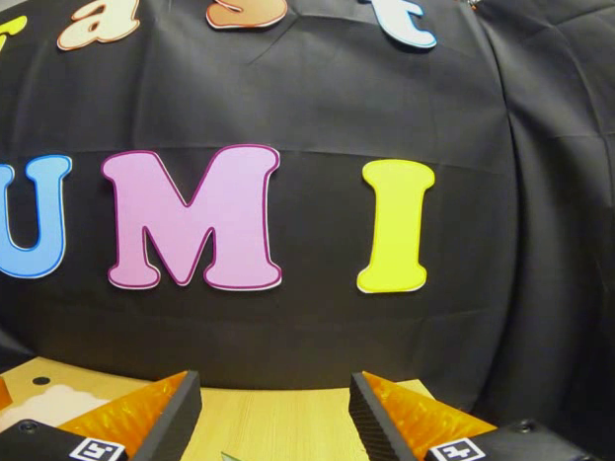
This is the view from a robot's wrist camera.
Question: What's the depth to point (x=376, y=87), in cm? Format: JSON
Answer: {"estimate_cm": 61.7}

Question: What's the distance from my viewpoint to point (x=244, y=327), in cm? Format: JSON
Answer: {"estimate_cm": 60.6}

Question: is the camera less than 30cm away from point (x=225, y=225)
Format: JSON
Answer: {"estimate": false}

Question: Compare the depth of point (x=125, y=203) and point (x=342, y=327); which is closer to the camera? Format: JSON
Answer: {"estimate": "point (x=125, y=203)"}

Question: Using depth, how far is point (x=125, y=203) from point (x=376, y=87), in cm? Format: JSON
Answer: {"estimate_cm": 59.2}

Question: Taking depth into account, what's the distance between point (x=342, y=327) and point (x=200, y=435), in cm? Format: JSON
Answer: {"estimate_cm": 39.3}

